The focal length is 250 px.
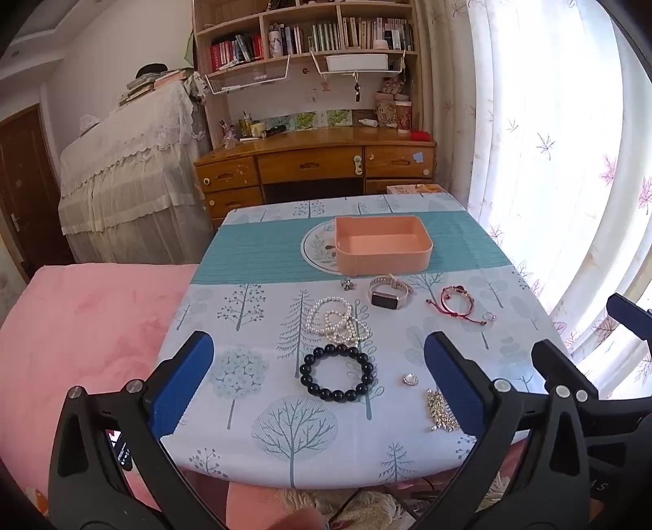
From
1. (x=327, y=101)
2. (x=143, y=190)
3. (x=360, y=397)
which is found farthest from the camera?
(x=327, y=101)

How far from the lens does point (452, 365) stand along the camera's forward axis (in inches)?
3.14

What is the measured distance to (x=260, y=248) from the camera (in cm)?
53.4

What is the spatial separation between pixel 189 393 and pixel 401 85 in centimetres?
160.1

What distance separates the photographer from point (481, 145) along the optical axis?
66.0 centimetres

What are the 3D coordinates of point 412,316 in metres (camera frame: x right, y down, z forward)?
(0.138, 0.090, 0.349)

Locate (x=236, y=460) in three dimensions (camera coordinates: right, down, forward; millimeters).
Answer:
(-95, 232, 203)

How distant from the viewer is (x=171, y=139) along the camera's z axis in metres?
1.083

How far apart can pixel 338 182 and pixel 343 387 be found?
99.4cm

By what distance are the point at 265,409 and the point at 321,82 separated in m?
1.621

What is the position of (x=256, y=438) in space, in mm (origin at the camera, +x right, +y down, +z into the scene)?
(-73, 211, 228)

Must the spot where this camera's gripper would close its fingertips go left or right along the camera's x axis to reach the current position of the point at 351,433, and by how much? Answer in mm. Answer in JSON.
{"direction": "right", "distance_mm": 35}

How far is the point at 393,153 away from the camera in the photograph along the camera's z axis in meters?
1.015

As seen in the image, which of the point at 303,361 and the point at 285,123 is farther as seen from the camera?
the point at 285,123

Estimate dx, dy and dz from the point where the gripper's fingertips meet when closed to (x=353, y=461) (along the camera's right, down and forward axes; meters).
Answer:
(0.036, 0.183, 0.068)

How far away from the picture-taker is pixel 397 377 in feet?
0.909

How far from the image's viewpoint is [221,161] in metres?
1.099

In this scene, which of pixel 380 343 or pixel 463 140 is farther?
pixel 463 140

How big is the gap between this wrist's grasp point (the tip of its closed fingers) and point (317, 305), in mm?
257

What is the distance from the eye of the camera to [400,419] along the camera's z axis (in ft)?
0.762

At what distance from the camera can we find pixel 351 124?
1426mm

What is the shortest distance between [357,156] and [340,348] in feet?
3.059

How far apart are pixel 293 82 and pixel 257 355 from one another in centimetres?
155.4

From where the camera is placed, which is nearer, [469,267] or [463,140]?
[469,267]

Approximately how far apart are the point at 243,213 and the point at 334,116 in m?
1.094

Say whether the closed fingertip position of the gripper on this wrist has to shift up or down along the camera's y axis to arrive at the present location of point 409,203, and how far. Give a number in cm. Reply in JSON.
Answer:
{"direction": "up", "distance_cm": 17.6}

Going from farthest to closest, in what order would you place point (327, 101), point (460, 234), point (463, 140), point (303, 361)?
point (327, 101)
point (463, 140)
point (460, 234)
point (303, 361)
